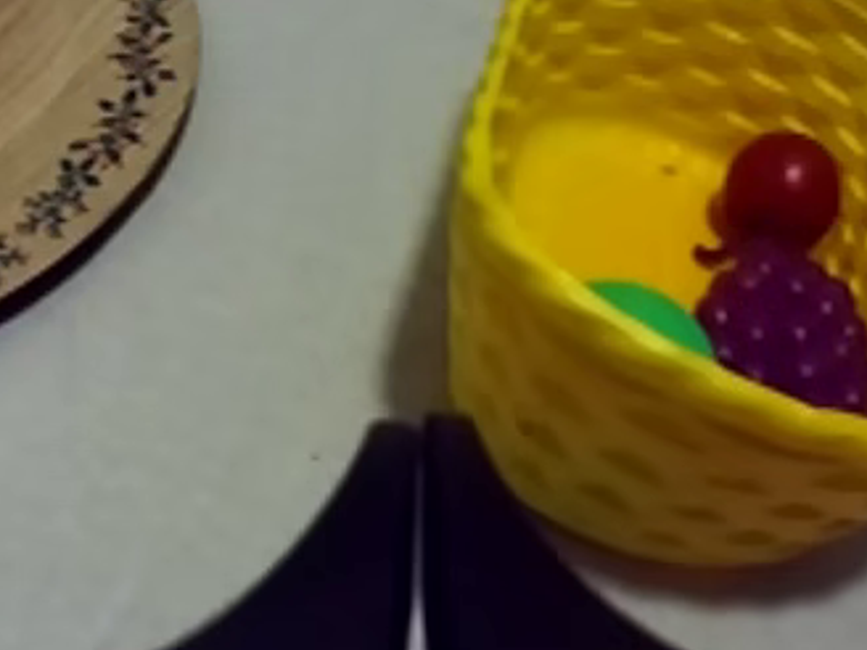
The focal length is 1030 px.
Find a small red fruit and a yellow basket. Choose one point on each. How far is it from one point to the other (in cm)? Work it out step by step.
Small red fruit: pixel (778, 186), depth ≈ 36.1 cm
Yellow basket: pixel (733, 445), depth ≈ 22.0 cm
Gap in the image plane ≈ 8.3 cm
Depth gap = 36.1 - 22.0 = 14.1 cm
Distance = sqrt(gap in the image plane^2 + depth gap^2) = sqrt(8.3^2 + 14.1^2) = 16.4 cm
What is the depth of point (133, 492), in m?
0.267
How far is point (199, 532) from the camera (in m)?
0.264
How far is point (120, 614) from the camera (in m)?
0.243
